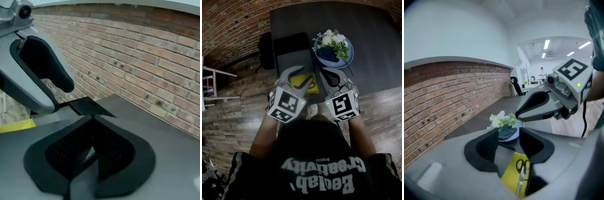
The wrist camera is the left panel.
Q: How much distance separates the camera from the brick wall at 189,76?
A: 53.5 centimetres
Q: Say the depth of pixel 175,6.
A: 38.1 centimetres
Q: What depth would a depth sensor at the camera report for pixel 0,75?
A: 7.6 centimetres
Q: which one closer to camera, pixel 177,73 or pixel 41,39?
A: pixel 41,39
